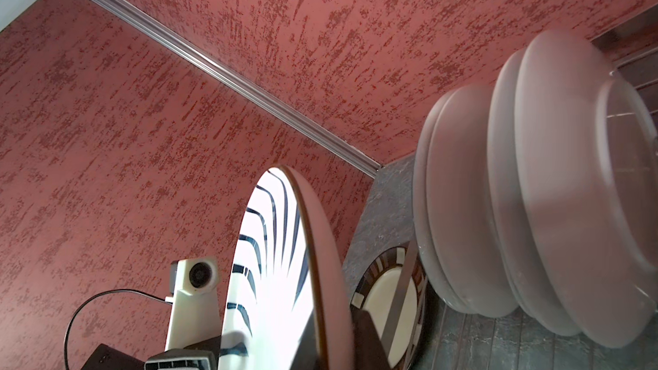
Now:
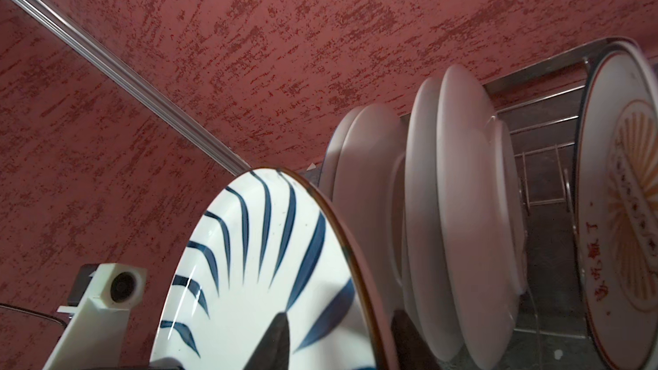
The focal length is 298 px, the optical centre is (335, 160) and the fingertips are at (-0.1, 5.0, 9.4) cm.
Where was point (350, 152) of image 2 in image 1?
[439, 139]
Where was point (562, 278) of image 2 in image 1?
out of view
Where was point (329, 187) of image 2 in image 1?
[422, 174]
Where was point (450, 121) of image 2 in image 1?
[534, 99]
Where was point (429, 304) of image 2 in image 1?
[530, 279]
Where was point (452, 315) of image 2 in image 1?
[552, 288]
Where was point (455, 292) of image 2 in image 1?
[545, 265]
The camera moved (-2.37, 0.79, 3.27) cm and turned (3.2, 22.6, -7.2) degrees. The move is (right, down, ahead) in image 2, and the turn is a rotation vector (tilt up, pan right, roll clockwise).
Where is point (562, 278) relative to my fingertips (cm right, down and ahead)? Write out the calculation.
Same point in image 1: out of view, so can't triangulate
Estimated depth: about 26.0 cm
Right of the camera: about 20.0 cm
Down from the camera: about 9.8 cm
From the fingertips = (right, down, depth) - fingertips = (20.0, 9.8, 26.0) - (-0.1, 5.0, 9.4) = (20.1, 4.8, 16.6) cm
Would closing now pinch that exact spot? no
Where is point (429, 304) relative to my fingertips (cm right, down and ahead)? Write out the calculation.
Same point in image 1: (530, 279)
Lens distortion: small
With the camera's turn undone = (530, 279) rotated by (-3.2, -22.6, 7.2) degrees = (379, 294)
Disparity in x = 379 - 429 = -50 px
Pixels from centre = 379 - 335 = 44 px
Depth = (focal length * move right - pixels from centre * move ahead) / disparity = (298 * (-2.37) - 44 * 3.27) / (-50) = (-706.26 - 143.88) / (-50) = -850.14 / (-50) = 17.0 cm
Right of the camera: about 5.4 cm
Down from the camera: about 7.7 cm
From the fingertips = (right, down, depth) - fingertips = (5.4, 7.7, 17.0) - (-0.1, 5.0, 9.4) = (5.5, 2.7, 7.6) cm
Would closing now pinch that exact spot? no
